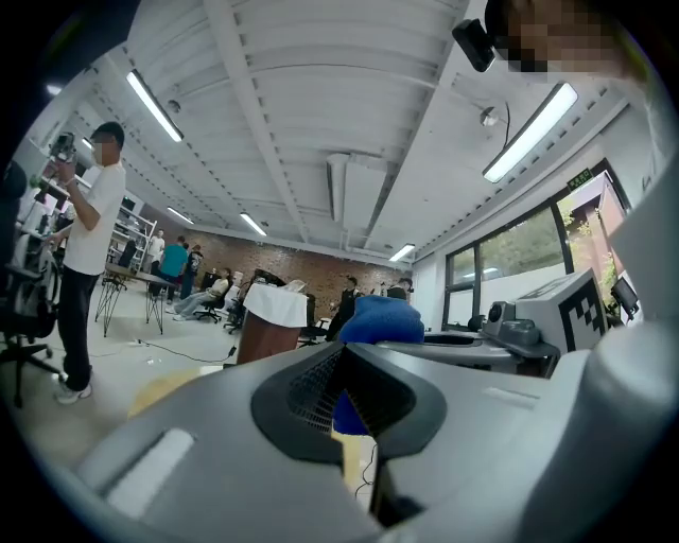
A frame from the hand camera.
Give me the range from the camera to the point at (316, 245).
Somewhere near 4.81 m.
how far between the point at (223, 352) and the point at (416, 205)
Looks like 3.89 m.
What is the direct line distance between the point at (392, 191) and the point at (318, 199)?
Around 1.48 m.
